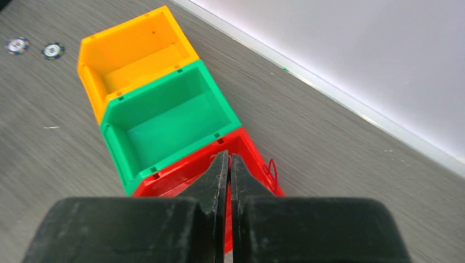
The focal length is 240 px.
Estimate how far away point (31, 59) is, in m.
0.438
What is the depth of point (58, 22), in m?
0.468
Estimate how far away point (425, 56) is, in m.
0.291
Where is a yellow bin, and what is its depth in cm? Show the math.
Pixel: (132, 53)
Edge pixels: (84, 86), (179, 26)
Apparent span = √((179 − 84)² + (86 − 26)²) = 112 px
Real span ≈ 17.9 cm
Distance = focal length × real span / apparent span = 240 × 17.9 / 112 = 38.4 cm
